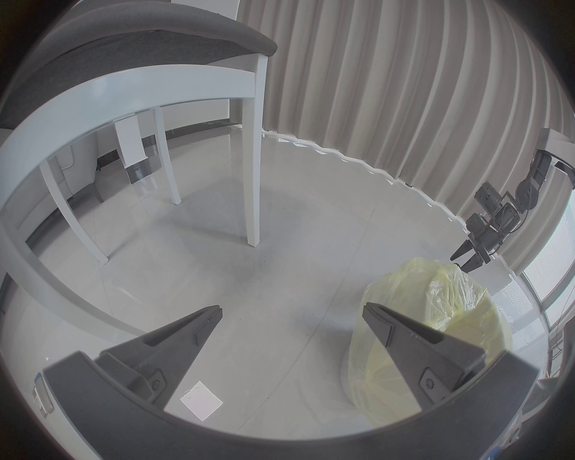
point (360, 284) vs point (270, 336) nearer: Point (270, 336)
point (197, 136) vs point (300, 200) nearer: Point (300, 200)
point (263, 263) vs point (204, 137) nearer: Point (263, 263)
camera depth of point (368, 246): 0.500 meters
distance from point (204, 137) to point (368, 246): 1.569 meters
